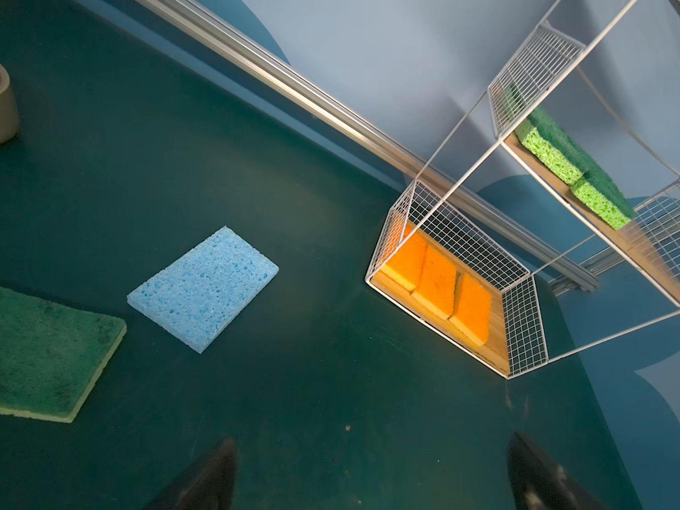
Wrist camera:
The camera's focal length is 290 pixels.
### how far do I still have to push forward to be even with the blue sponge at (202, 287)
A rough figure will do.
0.17 metres

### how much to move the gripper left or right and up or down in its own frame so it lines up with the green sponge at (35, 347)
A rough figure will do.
left 0.23 metres, down 0.04 metres

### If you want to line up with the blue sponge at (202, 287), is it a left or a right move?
left

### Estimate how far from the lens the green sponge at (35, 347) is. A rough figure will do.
0.19 metres

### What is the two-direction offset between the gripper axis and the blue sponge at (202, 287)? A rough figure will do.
left 0.16 metres, down 0.05 metres

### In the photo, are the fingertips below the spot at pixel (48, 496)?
no

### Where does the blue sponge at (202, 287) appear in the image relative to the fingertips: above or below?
above

